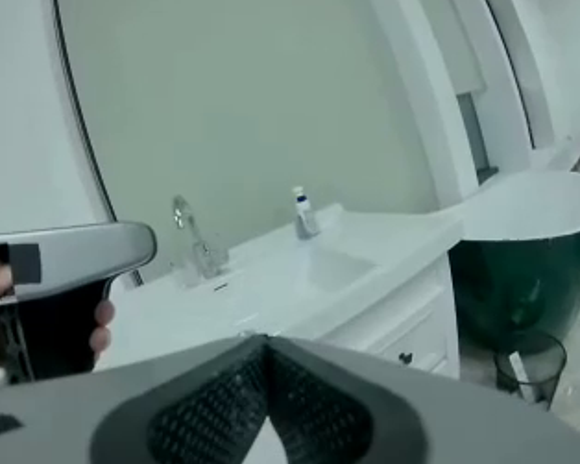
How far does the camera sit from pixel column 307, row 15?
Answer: 109.0 cm
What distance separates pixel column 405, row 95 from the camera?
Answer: 137.1 cm
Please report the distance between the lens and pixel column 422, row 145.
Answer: 144.3 cm
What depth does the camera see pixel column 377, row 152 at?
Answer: 130.0 cm
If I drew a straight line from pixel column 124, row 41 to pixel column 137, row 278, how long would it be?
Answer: 86.3 cm
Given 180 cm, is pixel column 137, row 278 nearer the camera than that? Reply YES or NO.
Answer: YES
